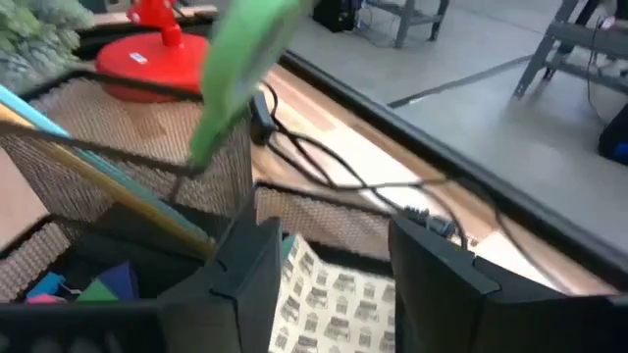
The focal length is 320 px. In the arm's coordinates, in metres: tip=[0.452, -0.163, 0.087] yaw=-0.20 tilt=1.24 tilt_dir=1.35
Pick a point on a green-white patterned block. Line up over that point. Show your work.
Green-white patterned block: pixel (338, 293)
Spot straight below the gripper: (320, 334)
Gap right in the picture ≈ 0.010 m
Gap up in the picture ≈ 0.026 m
Picture right, in the arm's axes = (cos(yaw), sin(yaw)) = (cos(-0.20), sin(-0.20)) = (0.980, -0.199)
Picture up, in the arm's axes = (-sin(yaw), cos(yaw)) = (0.199, 0.980)
Move = gap right × picture right + gap up × picture up = 0.010 × (0.980, -0.199) + 0.026 × (0.199, 0.980) = (0.015, 0.023) m
Goal = tip + move = (0.452, -0.163) + (0.015, 0.023) = (0.467, -0.140) m
Distance to move = √(0.015² + 0.023²) = 0.027 m
Lined up to begin with (within 0.02 m)? 0.027 ≥ 0.02, so no
